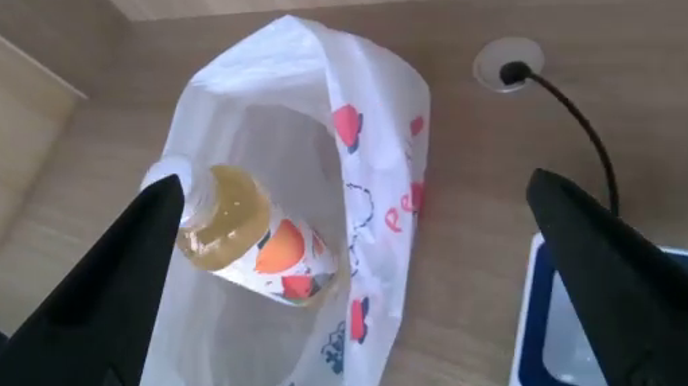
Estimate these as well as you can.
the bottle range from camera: 9.9 inches.
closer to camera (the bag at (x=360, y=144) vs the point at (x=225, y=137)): The bag at (x=360, y=144).
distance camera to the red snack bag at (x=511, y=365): No red snack bag in view.
